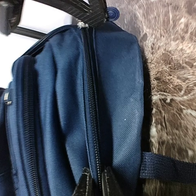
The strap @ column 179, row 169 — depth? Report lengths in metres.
0.103 metres
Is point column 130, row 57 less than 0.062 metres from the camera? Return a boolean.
False
